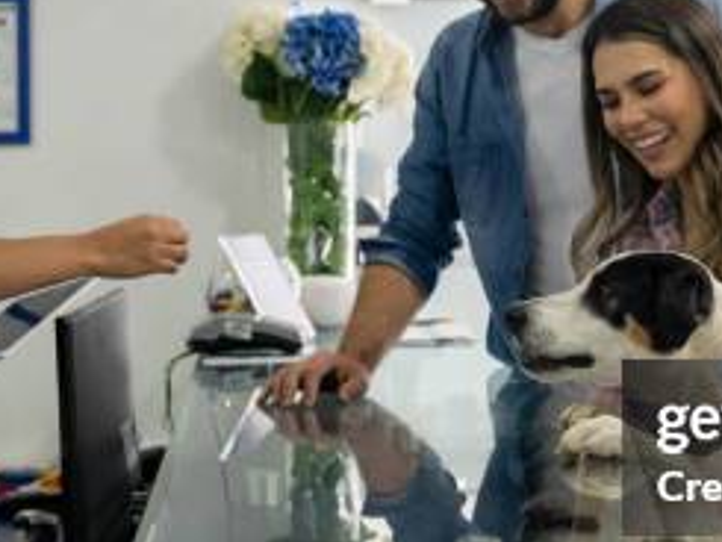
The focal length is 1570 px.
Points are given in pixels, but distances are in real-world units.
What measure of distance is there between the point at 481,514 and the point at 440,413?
0.71 metres

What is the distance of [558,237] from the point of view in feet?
6.88

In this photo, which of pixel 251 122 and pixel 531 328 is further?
pixel 251 122

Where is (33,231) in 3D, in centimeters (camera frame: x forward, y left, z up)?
(327, 67, 8)

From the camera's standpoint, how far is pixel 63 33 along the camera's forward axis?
3.22 m

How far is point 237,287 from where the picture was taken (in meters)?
3.00

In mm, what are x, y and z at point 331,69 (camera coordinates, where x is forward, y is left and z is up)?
(3093, 57, 396)

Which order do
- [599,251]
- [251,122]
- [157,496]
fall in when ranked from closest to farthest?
[157,496] < [599,251] < [251,122]

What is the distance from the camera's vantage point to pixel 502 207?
85.8 inches

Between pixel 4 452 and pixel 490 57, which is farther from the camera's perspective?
pixel 4 452

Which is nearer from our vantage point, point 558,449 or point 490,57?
point 558,449

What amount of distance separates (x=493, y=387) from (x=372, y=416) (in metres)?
0.42

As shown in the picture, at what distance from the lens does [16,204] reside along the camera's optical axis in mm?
3261

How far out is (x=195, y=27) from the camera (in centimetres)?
322

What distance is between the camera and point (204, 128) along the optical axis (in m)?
3.25

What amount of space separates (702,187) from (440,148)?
1.63ft

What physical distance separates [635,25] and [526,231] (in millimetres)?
341

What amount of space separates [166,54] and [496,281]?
4.21 ft

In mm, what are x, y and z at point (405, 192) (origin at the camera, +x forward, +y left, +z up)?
(2275, -64, 113)

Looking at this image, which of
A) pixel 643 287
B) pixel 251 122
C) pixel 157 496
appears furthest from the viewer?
pixel 251 122

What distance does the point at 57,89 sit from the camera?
10.6ft

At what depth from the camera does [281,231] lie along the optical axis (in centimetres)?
328

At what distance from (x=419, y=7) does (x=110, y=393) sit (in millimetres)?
4727
